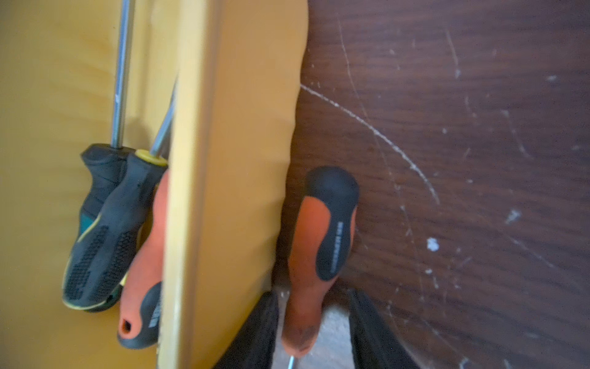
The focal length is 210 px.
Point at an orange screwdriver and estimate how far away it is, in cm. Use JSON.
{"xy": [324, 227], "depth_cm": 7.8}
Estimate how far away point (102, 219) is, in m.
0.107
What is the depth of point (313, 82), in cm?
10.0
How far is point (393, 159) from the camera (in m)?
0.089
